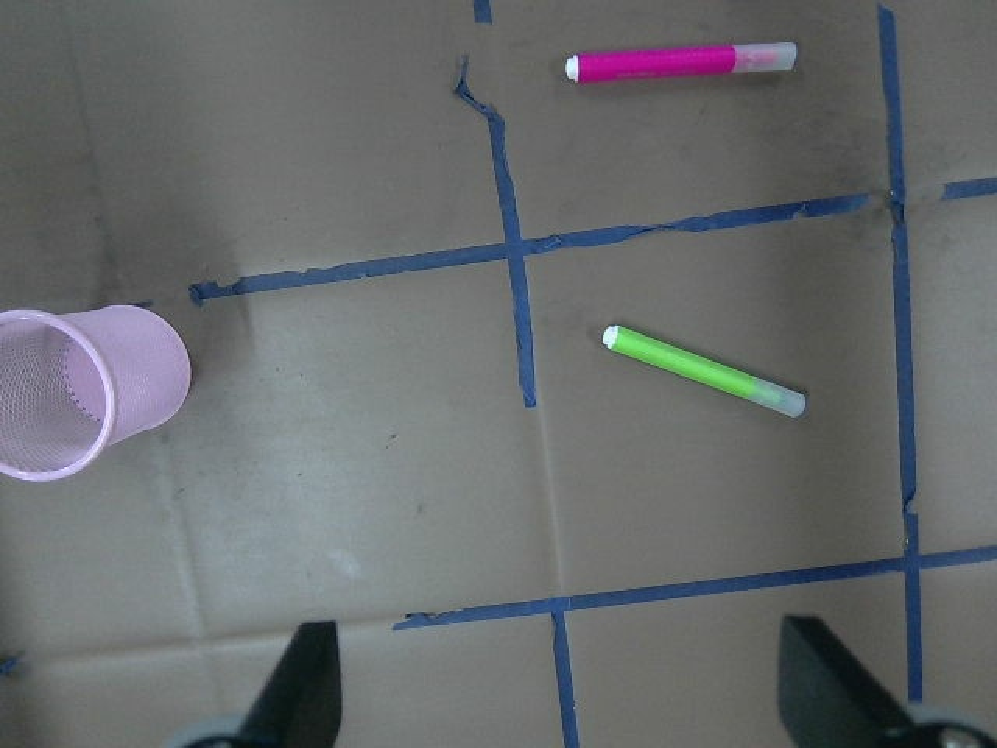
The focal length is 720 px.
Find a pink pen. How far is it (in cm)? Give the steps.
Position in the image: (683, 63)
Edge pixels: (564, 69), (796, 55)
Size in pixels = sqrt((796 - 564)^2 + (69 - 55)^2) = 232 px
Actual size ≈ 13.6 cm
Distance from the camera = focal length * actual size / size in pixels = 720 * 13.6 / 232 = 42.2 cm
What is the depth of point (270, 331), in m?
0.463
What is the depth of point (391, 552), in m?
0.486
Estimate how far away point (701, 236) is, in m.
0.450
